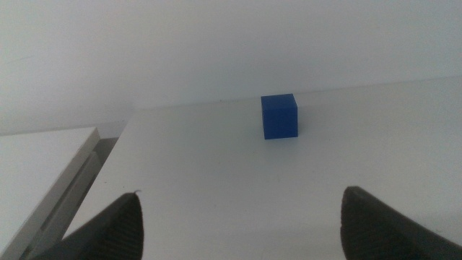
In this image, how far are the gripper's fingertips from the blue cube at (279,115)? 14.9 in
